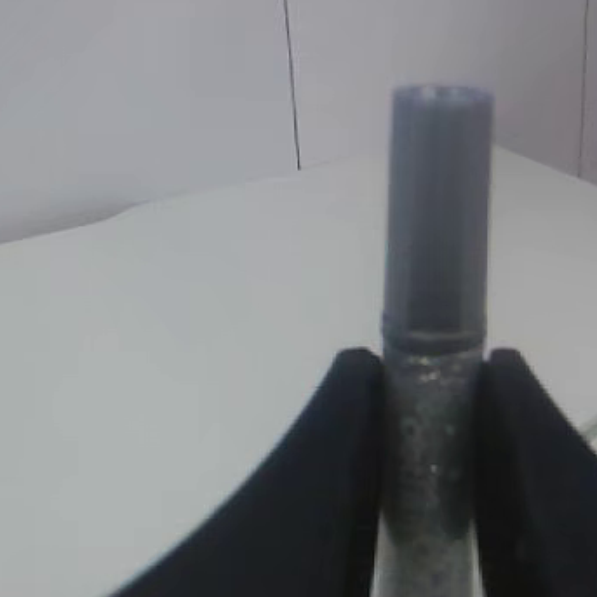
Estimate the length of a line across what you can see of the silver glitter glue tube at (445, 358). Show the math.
Actual size ≈ 1.2 cm
Edges: (383, 356), (481, 360)
Apparent size = √((481 - 383)² + (360 - 356)²) = 98 px
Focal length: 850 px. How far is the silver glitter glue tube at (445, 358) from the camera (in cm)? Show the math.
Depth = focal length × actual size / apparent size = 850 × 1.2 / 98 = 10.4 cm
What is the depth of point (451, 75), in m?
0.961
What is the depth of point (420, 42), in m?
0.929
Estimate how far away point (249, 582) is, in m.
0.067
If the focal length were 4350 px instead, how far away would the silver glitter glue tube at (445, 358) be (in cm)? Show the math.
Depth = focal length × actual size / apparent size = 4350 × 1.2 / 98 = 53.3 cm
